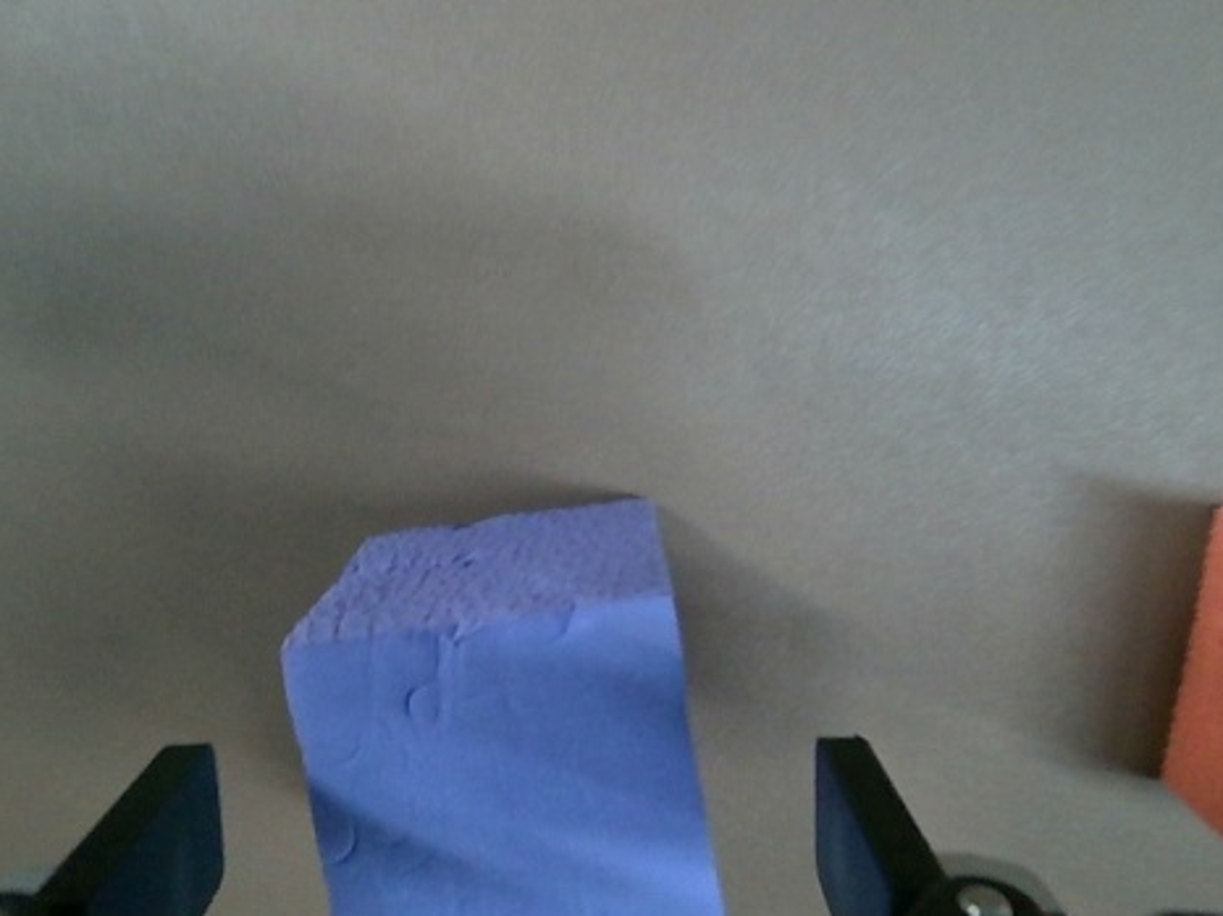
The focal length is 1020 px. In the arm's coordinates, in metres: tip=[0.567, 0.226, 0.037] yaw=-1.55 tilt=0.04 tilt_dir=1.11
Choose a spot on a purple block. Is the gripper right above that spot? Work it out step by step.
Purple block: at (507, 749)
Where the gripper would land: (519, 754)
Gap right in the picture: about 0.000 m
Gap up in the picture: about 0.010 m
Picture right, in the arm's axes = (cos(yaw), sin(yaw)) = (cos(-1.55), sin(-1.55)) = (0.021, -1.000)
Picture up, in the arm's axes = (-sin(yaw), cos(yaw)) = (1.000, 0.021)
Move = gap right * picture right + gap up * picture up = 0.000 * (0.021, -1.000) + 0.010 * (1.000, 0.021) = (0.010, 0.000) m
New position = tip + move = (0.567, 0.226) + (0.010, 0.000) = (0.577, 0.226) m
Distance to move = sqrt(0.010^2 + 0.000^2) = 0.010 m
Lined up (within 0.02 m)? 0.010 < 0.02, so yes
